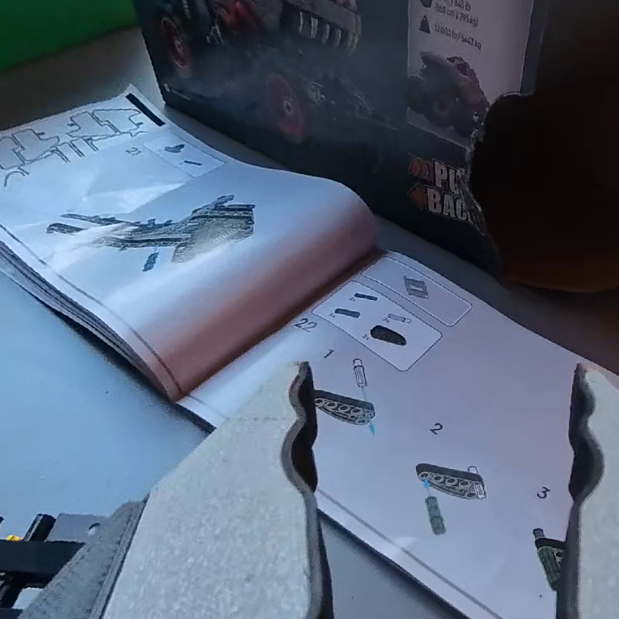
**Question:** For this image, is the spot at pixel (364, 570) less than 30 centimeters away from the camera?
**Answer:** Yes

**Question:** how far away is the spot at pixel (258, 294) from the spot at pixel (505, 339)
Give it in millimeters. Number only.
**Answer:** 109

